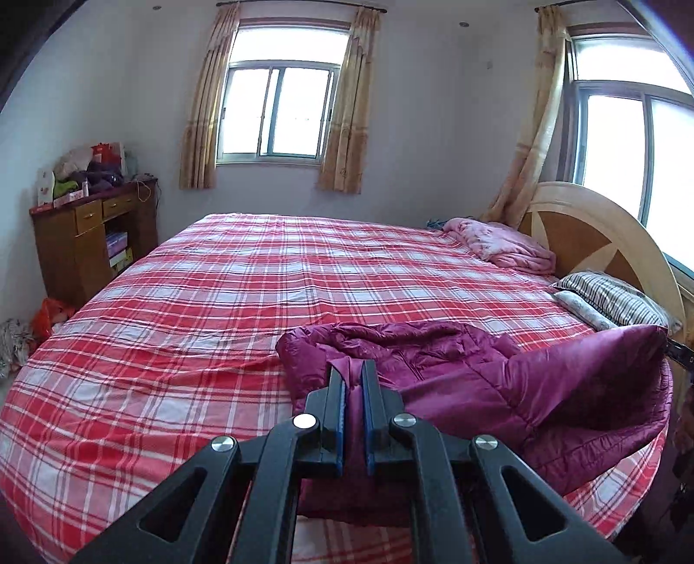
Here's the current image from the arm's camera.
Euclidean the surface at <472, 244>–the surface at <293, 203>: 1.52 m.
distance between the surface at <330, 233> and the surface at <171, 201>: 1.76 m.
point-to-point distance the surface at <343, 117>–the red plaid bed at pixel <260, 277>: 1.77 m.
